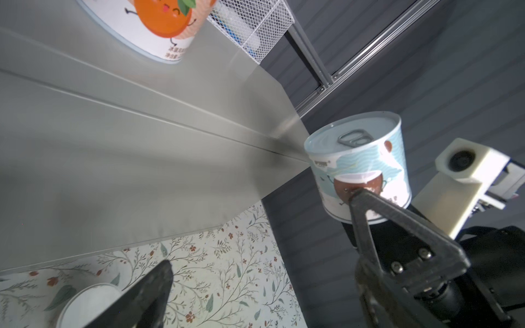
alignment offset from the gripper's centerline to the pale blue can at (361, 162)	right 7.1 centimeters and up 3.1 centimeters
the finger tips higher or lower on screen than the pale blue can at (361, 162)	lower
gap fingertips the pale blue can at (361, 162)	9.4 centimeters
